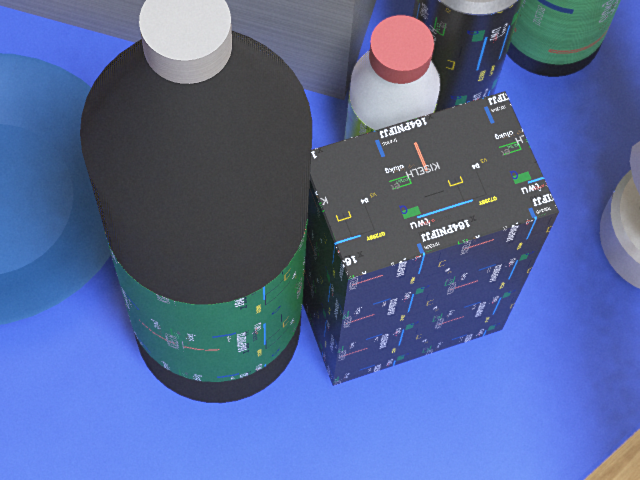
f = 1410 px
Question: What is the depth value of the box at x=421, y=235? Roughly is fine. Tell me briefly.
Answer: Looks like 60 centimeters.

Question: What is the depth value of the spot at x=488, y=262? Roughly is fine. Tell me briefly.
Answer: Looks like 64 centimeters.

Question: What is the depth value of the bottle at x=203, y=197? Roughly is fine. Tell me briefly.
Answer: Looks like 51 centimeters.

